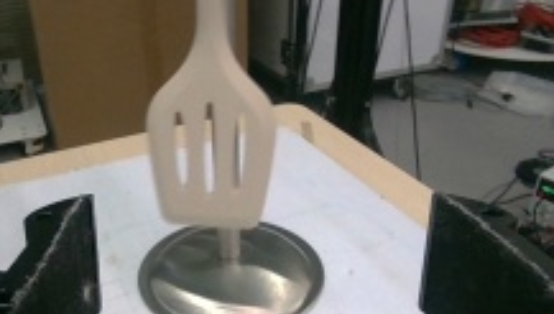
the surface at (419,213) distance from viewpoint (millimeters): 544
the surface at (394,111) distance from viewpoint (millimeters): 2466
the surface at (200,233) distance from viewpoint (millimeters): 474
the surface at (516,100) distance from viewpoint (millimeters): 2518
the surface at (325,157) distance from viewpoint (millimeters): 628
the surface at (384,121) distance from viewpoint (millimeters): 2377
